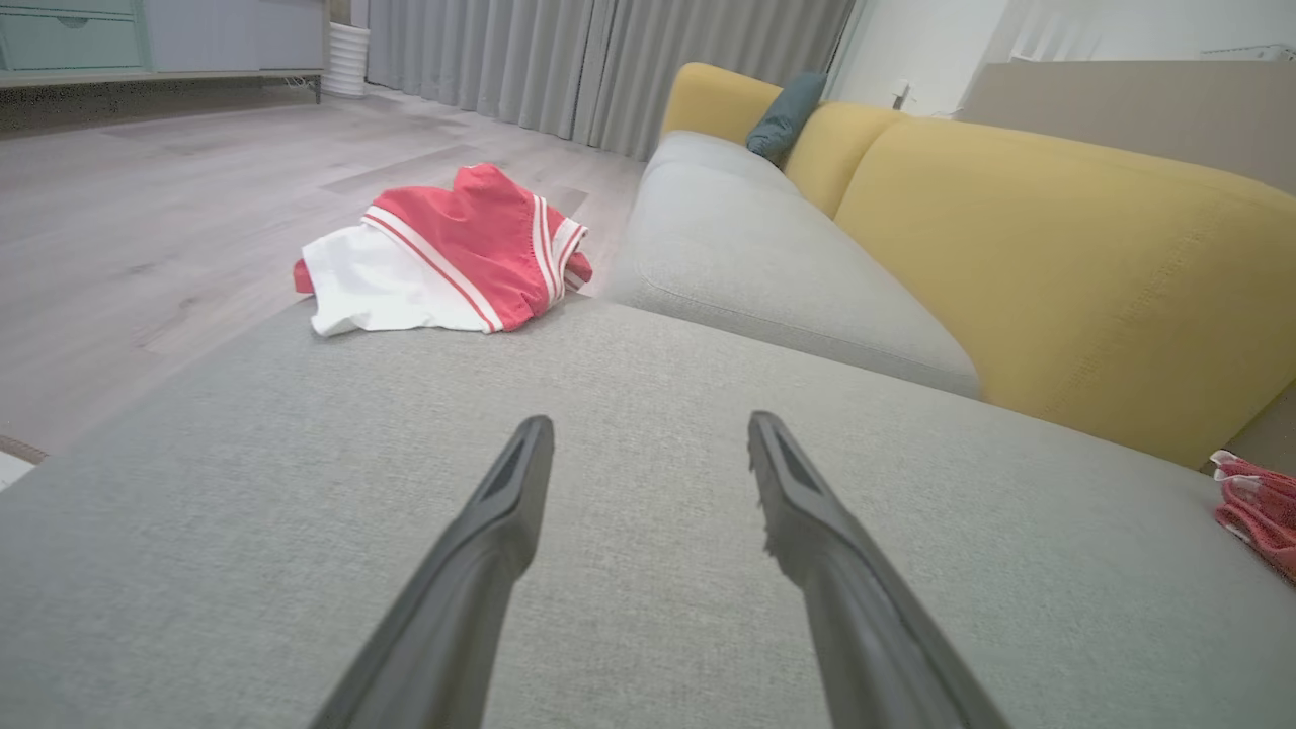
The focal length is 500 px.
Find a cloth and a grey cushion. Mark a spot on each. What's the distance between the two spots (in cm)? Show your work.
Cloth: pixel (457, 259), depth ≈ 39.2 cm
Grey cushion: pixel (735, 261), depth ≈ 74.5 cm
Offset across the image ≈ 29.7 cm
Depth offset = 74.5 − 39.2 = 35.3 cm
Straight-line distance = √(offset across the image² + depth offset²) = √(29.7² + 35.3²) = 46.1 cm
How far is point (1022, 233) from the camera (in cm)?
77.6
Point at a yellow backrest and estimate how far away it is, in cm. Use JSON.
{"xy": [1096, 259], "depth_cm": 63.6}
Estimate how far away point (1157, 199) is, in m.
0.586
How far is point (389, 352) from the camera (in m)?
0.326
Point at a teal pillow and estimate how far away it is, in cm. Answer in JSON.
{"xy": [776, 133], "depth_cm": 226.9}
